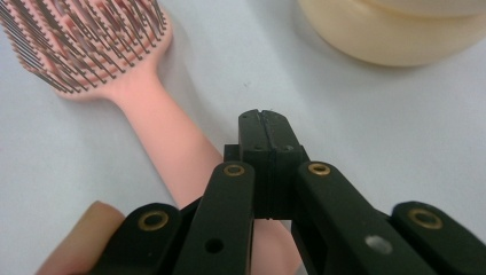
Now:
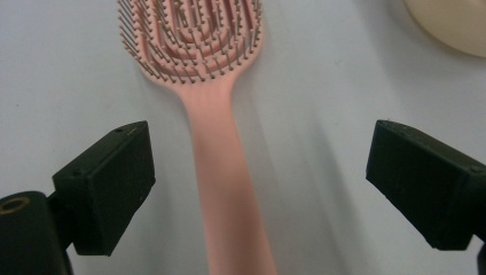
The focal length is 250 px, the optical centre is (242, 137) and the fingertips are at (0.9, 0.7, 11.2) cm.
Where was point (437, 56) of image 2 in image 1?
[347, 69]
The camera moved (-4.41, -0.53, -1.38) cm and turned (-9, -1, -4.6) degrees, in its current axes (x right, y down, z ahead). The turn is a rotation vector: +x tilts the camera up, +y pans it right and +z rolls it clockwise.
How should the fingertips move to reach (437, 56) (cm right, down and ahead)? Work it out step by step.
Match in image 1: (347, 69)
Lens distortion: small
With the camera's turn undone = (347, 69) rotated by (9, 1, 4.6) degrees = (365, 34)
Parallax in x = 365 - 437 = -72 px
Pixels from centre = 365 - 242 = 123 px
Depth = (focal length * move right - pixels from centre * move ahead) / parallax = (250 * (-4.41) - 123 * (-1.38)) / (-72) = (-1102.5 - (-169.74)) / (-72) = -932.76 / (-72) = 13.0 cm
Right of the camera = (x - centre x) * depth / focal length = (437 - 242) * 13.0 / 250 = 10.1 cm
Down from the camera = (y - centre y) * depth / focal length = (56 - 137) * 13.0 / 250 = -4.2 cm
Offset = (right, down, depth) - fingertips = (10.1, -4.2, 13.0) - (0.9, 0.7, 11.2) = (9.2, -4.9, 1.8) cm
Would the fingertips close on that exact spot? no
